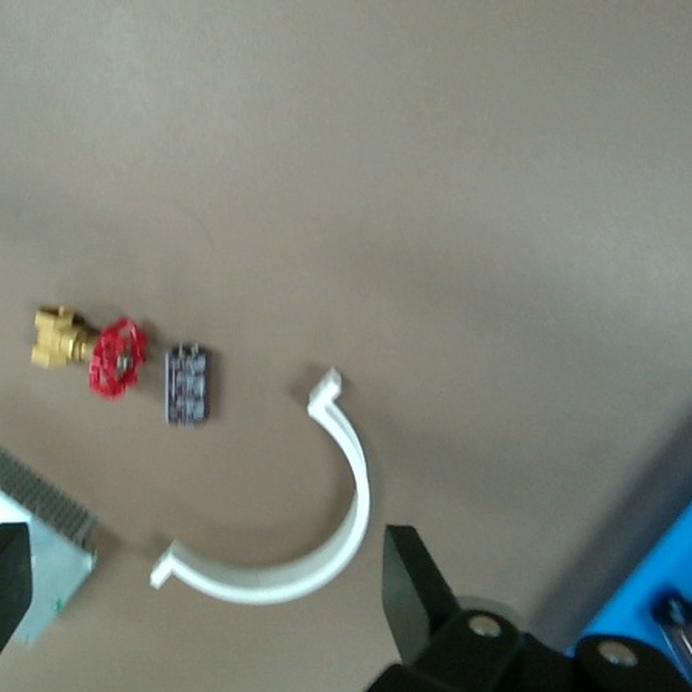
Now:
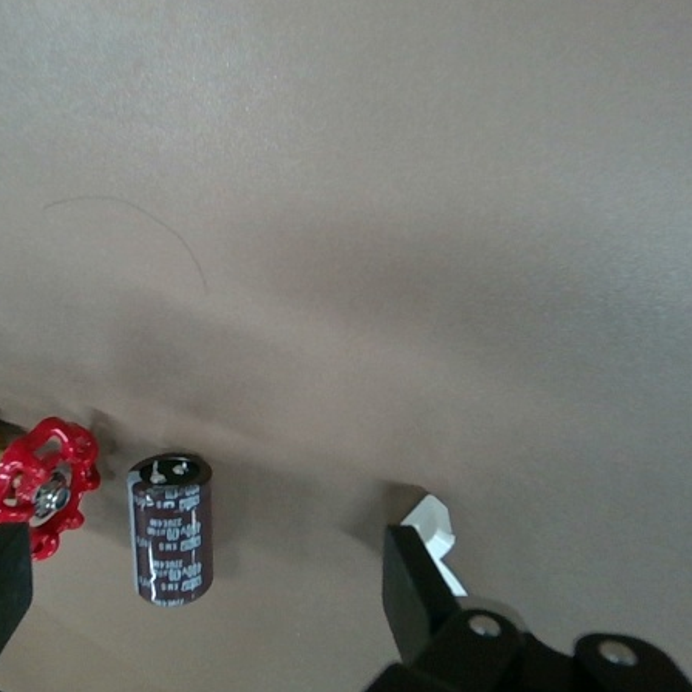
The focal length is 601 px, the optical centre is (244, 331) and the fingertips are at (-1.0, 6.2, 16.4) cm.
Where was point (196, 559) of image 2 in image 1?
[202, 401]
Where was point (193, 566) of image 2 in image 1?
[200, 404]
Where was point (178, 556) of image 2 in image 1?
[192, 399]
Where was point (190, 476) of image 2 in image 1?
[200, 354]
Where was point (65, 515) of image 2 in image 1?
[129, 374]
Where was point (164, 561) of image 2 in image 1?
[184, 400]
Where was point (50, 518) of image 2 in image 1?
[120, 375]
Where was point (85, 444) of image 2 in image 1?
[141, 334]
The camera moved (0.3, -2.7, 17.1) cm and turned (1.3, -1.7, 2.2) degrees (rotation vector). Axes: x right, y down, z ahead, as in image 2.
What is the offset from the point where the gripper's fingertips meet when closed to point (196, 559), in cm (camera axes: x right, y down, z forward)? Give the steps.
In image 1: (202, 401)
Lens distortion: small
With the camera's turn undone = (202, 401) rotated by (-1.3, 1.7, -2.2) degrees = (223, 416)
Disparity in y = 416 − 559 = -143 px
Pixels from centre = 416 − 331 = 85 px
Depth = (focal length × move down − pixels from centre × move ahead) ÷ disparity = (601 × (-2.7) − 85 × 17.1) ÷ (-143) = (-1622.7 − 1453.5) ÷ (-143) = -3076.2 ÷ (-143) = 21.5 cm
Right of the camera = (x − centre x) × depth ÷ focal length = (196 − 244) × 21.5 ÷ 601 = -1.7 cm
Down from the camera = (y − centre y) × depth ÷ focal length = (559 − 331) × 21.5 ÷ 601 = 8.2 cm
From the fingertips = (right, down, depth) − fingertips = (-1.7, 8.2, 21.5) − (-1.0, 6.2, 16.4) = (-0.7, 2.0, 5.1) cm
Between the fingers? no
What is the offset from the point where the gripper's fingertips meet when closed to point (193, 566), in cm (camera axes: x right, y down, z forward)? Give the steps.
In image 1: (200, 404)
Lens distortion: small
With the camera's turn undone = (200, 404) rotated by (-1.3, 1.7, -2.2) degrees = (221, 419)
Disparity in y = 419 − 566 = -147 px
Pixels from centre = 419 − 331 = 88 px
Depth = (focal length × move down − pixels from centre × move ahead) ÷ disparity = (601 × (-2.7) − 88 × 17.1) ÷ (-147) = (-1622.7 − 1504.8) ÷ (-147) = -3127.5 ÷ (-147) = 21.3 cm
Right of the camera = (x − centre x) × depth ÷ focal length = (193 − 244) × 21.3 ÷ 601 = -1.8 cm
Down from the camera = (y − centre y) × depth ÷ focal length = (566 − 331) × 21.3 ÷ 601 = 8.3 cm
From the fingertips = (right, down, depth) − fingertips = (-1.8, 8.3, 21.3) − (-1.0, 6.2, 16.4) = (-0.8, 2.1, 4.9) cm
Between the fingers? no
